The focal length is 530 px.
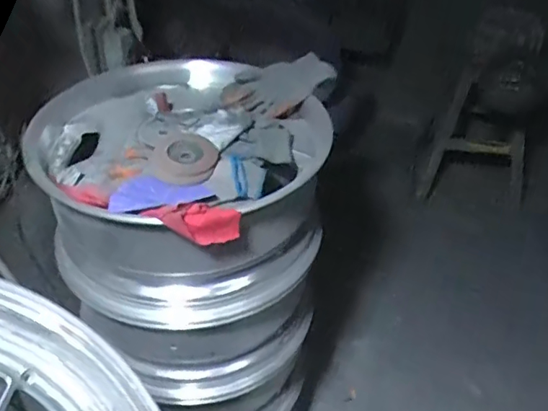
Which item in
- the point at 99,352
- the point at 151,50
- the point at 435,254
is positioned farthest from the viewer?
the point at 435,254

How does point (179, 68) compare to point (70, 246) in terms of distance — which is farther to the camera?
point (179, 68)

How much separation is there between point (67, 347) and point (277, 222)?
1.278ft

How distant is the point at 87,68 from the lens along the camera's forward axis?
109.8 cm

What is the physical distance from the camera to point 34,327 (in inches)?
19.20

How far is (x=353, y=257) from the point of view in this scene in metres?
1.986

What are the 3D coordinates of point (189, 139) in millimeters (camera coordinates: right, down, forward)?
(-132, -103, 821)

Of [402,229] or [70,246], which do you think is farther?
[402,229]

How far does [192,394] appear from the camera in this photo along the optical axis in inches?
38.97

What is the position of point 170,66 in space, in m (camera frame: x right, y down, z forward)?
(-0.199, -0.266, 1.012)

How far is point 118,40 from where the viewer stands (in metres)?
1.144

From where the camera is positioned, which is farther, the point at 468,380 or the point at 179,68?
the point at 468,380

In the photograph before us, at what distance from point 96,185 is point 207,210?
17.3 cm

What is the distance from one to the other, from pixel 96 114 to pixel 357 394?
97.7 centimetres

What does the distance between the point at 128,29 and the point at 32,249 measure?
1.670ft

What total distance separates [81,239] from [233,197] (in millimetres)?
260

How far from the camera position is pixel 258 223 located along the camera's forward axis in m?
0.781

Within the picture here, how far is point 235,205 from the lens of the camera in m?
0.775

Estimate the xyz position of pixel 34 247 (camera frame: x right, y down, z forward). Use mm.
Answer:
(-466, 82, 1028)

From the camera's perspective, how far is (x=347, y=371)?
4.757 ft

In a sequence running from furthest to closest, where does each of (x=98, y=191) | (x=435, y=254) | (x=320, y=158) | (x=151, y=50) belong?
(x=435, y=254)
(x=151, y=50)
(x=320, y=158)
(x=98, y=191)

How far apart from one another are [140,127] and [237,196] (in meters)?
0.238

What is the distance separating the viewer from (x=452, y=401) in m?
1.440
